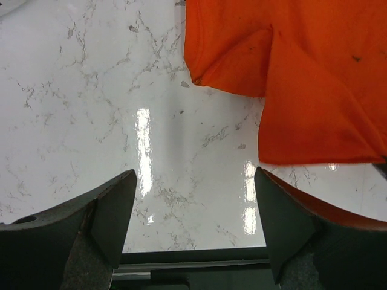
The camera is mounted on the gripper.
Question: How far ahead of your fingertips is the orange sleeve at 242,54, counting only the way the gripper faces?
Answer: 0.174 m along the approach axis.

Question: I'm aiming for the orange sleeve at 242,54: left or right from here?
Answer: Pretty sure it's right.

